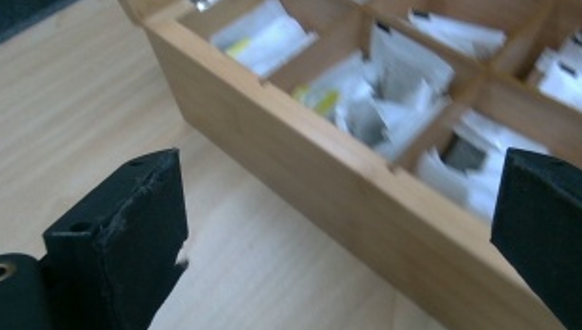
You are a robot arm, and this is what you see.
Prompt: Where along the depth axis is pixel x=350, y=287, counting from the camera? Measure in centimeters.
Response: 20.1 cm.

Prompt: Where along the depth axis is pixel x=286, y=259, counting from the camera? Measure in centimeters.
Response: 21.2 cm.

Prompt: Where along the depth axis is pixel x=530, y=321, counting from the camera? Measure in centimeters.
Response: 13.3 cm.

Prompt: Where along the depth axis is pixel x=203, y=76, counting from the camera? Measure in centimeters.
Response: 20.0 cm.

Prompt: Where along the depth axis is pixel x=144, y=59, counting from the camera? Measure in centimeters.
Response: 31.2 cm.

Prompt: Where along the depth axis is pixel x=429, y=276, counting from the camera? Measure in centimeters.
Response: 16.3 cm.

Prompt: What's the distance to pixel x=55, y=138 from the camera position? Measure in centimeters.
Response: 27.4 cm.

Prompt: Kindly provide the distance between pixel x=55, y=138 and pixel x=144, y=59. Measure in centimeters.
Response: 8.5 cm.

